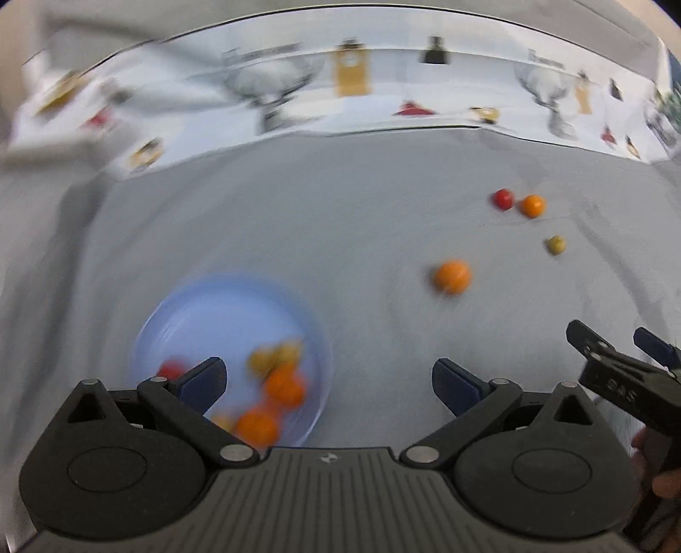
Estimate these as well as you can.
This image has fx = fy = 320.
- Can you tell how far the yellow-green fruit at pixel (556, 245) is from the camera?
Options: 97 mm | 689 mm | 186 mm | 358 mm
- 358 mm
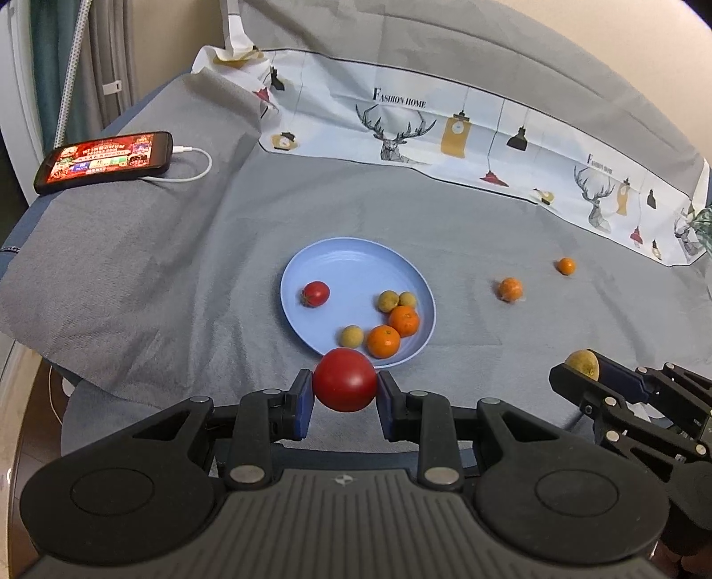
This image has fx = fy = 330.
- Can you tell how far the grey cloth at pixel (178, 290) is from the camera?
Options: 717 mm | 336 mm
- 336 mm
